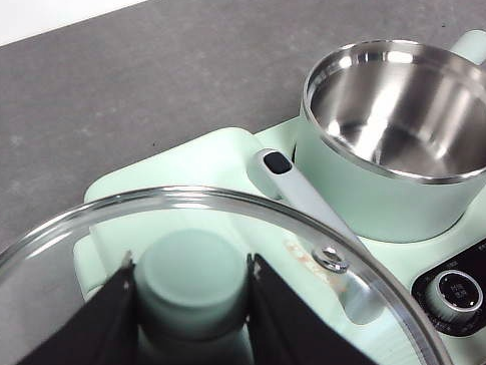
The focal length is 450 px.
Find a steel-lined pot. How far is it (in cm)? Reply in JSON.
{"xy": [402, 137], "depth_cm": 43.9}
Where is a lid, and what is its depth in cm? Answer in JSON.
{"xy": [21, 299], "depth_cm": 15.9}
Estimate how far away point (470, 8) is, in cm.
67.5
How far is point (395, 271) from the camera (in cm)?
36.0
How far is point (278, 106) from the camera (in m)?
0.563
